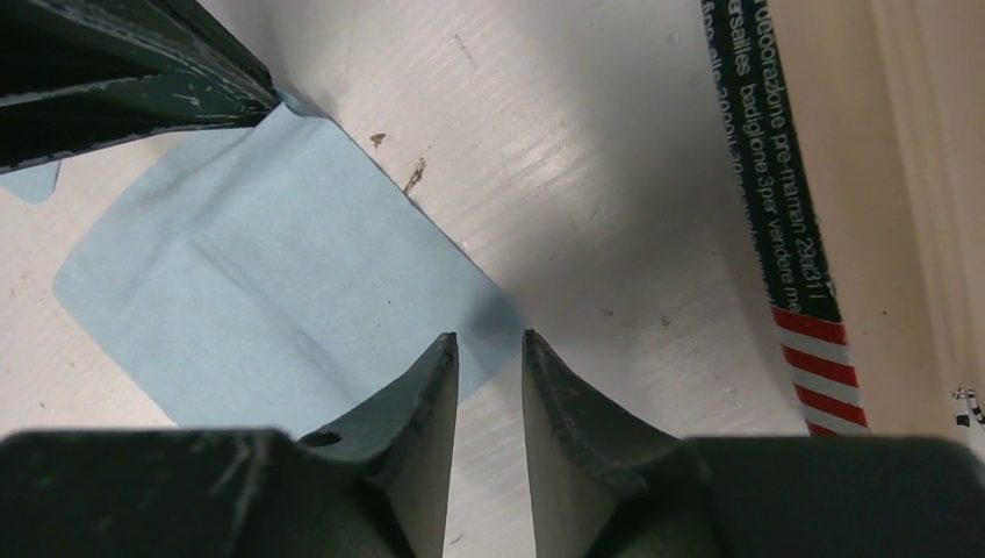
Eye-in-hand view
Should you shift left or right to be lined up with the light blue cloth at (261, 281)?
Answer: It's left for the light blue cloth at (261, 281).
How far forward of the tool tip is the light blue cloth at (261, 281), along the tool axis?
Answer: Approx. 0.029 meters.
